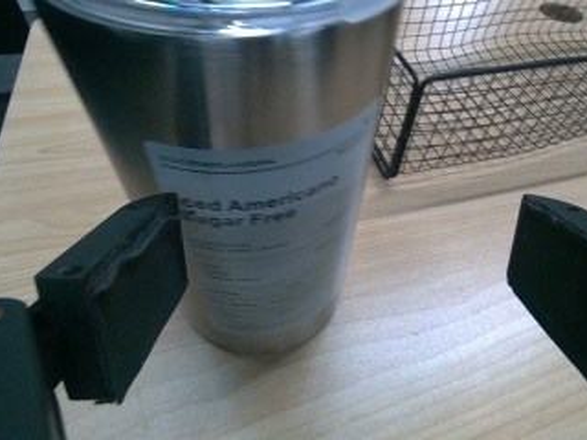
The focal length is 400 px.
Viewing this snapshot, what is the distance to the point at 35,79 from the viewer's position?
1.108ft

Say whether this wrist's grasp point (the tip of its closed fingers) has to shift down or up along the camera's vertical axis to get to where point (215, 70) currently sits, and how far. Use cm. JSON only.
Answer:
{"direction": "up", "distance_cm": 3.0}

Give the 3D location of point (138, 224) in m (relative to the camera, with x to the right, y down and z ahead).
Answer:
(-0.030, 0.001, 0.080)

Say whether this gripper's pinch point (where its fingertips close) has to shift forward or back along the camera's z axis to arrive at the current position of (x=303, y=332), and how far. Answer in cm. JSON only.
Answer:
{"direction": "forward", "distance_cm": 7.9}

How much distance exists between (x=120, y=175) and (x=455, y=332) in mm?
178

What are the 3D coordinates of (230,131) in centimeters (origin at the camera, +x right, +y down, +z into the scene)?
(-1.3, -1.9, 8.5)

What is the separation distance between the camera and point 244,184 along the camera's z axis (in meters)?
0.098

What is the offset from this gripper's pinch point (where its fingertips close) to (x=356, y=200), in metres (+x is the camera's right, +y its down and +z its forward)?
(0.004, -0.009, 0.029)

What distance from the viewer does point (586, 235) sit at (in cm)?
6.9

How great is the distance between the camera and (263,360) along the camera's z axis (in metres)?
0.197

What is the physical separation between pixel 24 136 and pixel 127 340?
28.6 centimetres

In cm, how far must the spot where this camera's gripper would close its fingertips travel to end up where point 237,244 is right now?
3.6

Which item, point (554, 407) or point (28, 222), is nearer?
point (554, 407)

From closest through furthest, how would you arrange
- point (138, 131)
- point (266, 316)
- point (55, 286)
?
point (55, 286) < point (138, 131) < point (266, 316)

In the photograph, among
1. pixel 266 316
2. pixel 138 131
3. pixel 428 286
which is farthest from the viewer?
pixel 428 286

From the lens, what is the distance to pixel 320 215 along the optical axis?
0.119 meters

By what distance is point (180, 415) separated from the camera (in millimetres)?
182

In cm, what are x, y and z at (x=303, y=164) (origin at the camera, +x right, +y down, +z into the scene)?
(0.3, -1.4, 9.8)

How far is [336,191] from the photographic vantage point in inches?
4.56

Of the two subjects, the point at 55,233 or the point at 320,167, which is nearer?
the point at 320,167

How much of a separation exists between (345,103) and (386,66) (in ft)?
0.055

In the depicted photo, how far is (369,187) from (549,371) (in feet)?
0.478

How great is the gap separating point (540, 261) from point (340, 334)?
0.136 m

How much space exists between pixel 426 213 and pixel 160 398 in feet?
0.596

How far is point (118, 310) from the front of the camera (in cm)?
7.0

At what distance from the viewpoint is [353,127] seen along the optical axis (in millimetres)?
99

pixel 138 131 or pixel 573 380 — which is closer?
pixel 138 131
